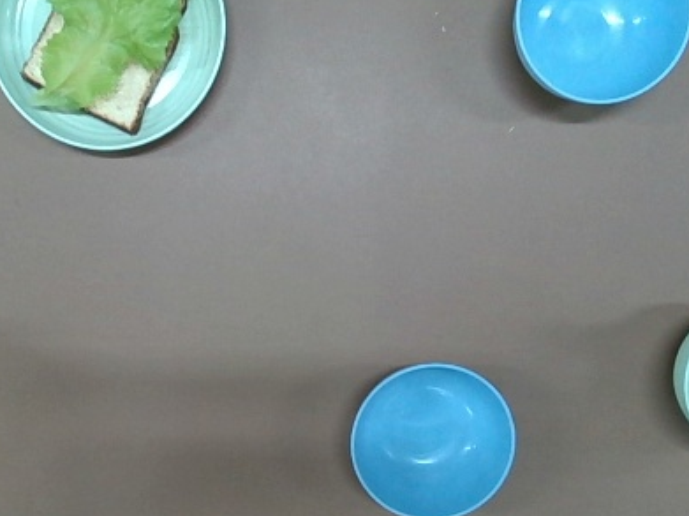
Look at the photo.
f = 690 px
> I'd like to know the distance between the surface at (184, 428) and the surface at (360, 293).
~7.9 in
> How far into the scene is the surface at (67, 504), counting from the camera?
~23.4 in
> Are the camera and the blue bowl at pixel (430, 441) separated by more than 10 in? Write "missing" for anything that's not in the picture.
yep
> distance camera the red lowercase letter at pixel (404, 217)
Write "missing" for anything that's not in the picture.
missing
